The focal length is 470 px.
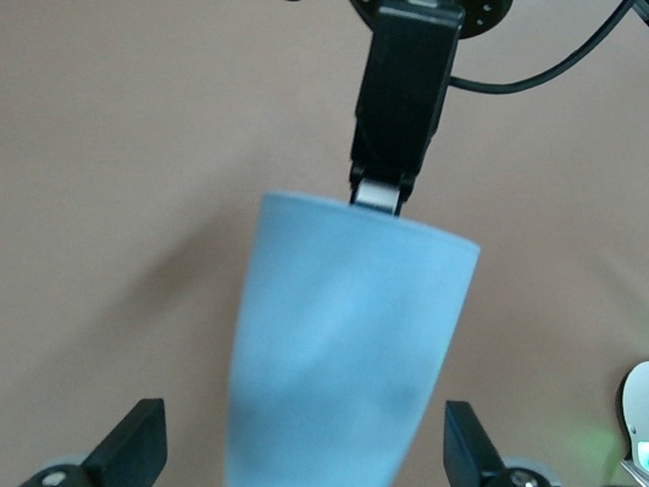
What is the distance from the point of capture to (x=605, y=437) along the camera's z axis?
0.626 m

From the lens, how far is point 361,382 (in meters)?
0.259

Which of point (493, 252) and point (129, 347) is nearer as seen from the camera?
point (129, 347)

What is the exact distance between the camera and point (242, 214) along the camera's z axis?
0.555 metres

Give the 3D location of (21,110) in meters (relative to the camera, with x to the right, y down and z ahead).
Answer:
(-0.323, -0.142, 0.509)

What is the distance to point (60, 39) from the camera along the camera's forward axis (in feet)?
1.784

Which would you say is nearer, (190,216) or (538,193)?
(190,216)

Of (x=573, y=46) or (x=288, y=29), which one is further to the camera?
(x=573, y=46)

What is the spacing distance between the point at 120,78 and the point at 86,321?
28.1 centimetres

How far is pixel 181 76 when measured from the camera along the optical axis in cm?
57.9

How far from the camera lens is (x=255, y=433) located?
0.883 feet

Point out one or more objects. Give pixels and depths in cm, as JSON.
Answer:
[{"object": "cup", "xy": [343, 378], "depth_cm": 25.7}]

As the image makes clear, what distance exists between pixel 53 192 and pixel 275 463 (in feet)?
1.269

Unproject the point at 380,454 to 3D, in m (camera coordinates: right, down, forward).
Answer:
(0.032, 0.122, 0.269)

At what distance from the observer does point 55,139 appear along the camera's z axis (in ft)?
1.677

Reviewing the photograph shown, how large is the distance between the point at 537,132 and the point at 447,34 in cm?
57.5

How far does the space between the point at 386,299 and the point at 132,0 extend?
540 millimetres

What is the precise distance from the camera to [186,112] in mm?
568
